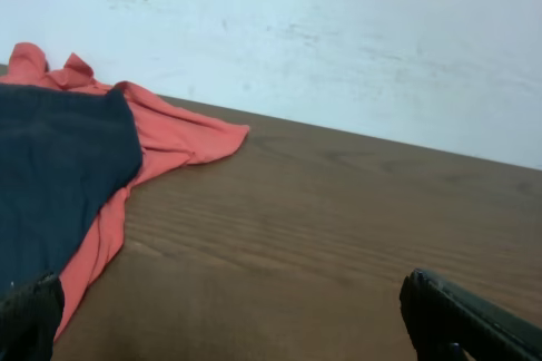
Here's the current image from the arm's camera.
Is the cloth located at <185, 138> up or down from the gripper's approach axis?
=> down
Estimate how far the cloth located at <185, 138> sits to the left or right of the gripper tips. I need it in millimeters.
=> 66 left
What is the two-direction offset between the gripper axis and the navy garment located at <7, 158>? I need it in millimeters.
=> 199 left / 64 down
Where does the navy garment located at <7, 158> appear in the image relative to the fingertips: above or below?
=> above
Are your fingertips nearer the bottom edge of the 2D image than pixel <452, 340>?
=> no
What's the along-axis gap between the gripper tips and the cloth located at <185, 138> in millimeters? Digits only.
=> 373
